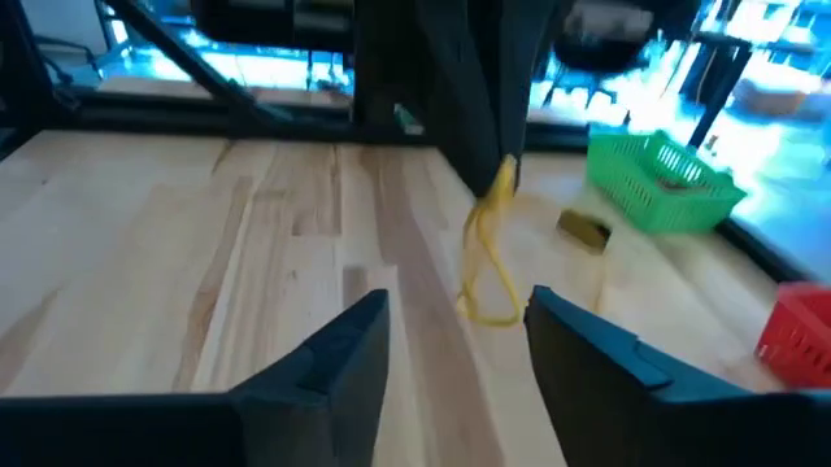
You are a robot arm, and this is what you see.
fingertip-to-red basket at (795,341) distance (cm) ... 31.2
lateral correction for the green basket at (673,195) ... right
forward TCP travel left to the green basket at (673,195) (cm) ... 29.5
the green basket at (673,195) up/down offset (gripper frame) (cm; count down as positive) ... 5.1
